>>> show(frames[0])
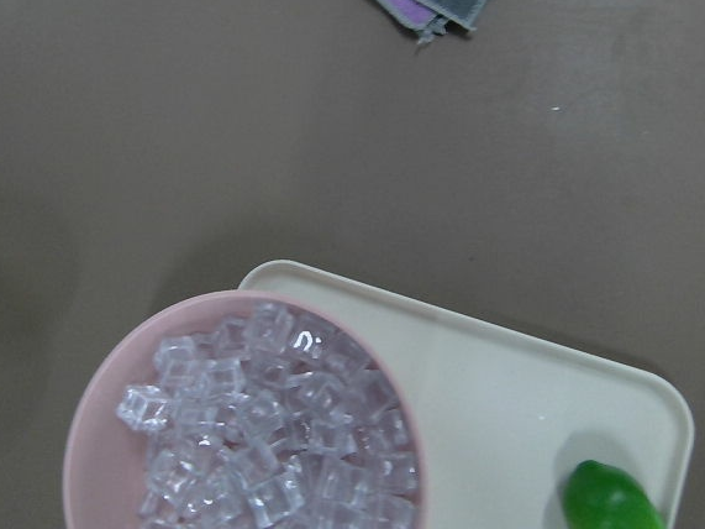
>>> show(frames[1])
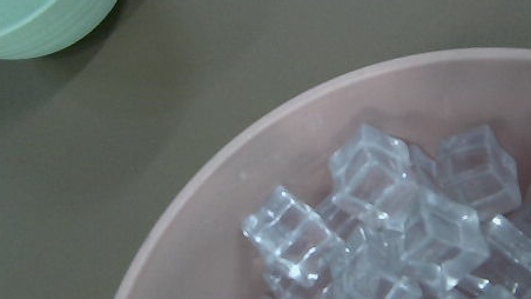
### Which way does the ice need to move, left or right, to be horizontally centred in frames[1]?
left

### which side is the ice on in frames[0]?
left

